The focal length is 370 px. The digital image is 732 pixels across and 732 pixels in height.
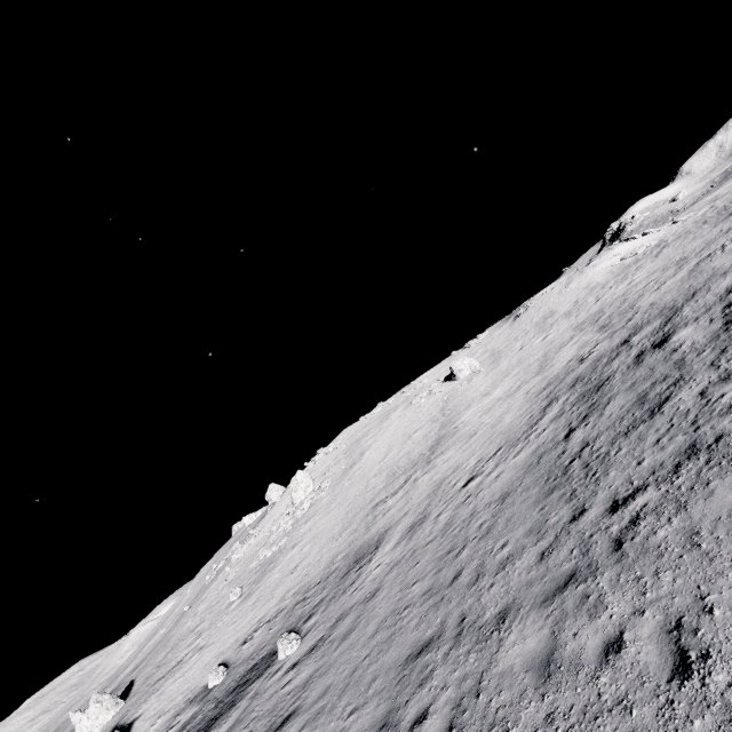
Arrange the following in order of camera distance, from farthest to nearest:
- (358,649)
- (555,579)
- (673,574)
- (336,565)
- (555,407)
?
(336,565) → (555,407) → (358,649) → (555,579) → (673,574)

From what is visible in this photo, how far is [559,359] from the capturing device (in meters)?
25.9

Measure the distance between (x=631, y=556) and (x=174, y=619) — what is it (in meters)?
66.6

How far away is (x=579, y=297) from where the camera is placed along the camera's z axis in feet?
131

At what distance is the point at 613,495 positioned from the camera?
8914 millimetres

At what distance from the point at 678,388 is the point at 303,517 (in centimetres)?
3423

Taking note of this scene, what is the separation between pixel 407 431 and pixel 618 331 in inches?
852

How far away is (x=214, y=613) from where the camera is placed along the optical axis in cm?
3256

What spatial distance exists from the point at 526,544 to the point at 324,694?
7.41 m

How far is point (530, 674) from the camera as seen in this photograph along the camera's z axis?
6301 mm

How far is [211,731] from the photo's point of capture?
47.5 feet

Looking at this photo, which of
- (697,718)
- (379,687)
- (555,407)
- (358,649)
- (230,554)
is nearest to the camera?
(697,718)

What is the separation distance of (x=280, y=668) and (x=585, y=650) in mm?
13778

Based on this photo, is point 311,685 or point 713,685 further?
point 311,685

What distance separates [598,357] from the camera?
20.2m

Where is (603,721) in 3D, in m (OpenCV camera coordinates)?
(3.16, 4.73, 4.87)

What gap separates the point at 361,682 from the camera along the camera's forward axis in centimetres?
987

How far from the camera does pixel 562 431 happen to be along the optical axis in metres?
14.9

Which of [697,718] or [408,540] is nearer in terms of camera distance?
[697,718]

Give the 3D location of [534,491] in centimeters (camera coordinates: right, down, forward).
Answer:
(560, 416, 1215)

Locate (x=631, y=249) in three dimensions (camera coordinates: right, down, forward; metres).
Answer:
(30.54, -13.33, 42.03)

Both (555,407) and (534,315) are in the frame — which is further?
(534,315)

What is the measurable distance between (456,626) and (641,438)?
279 inches
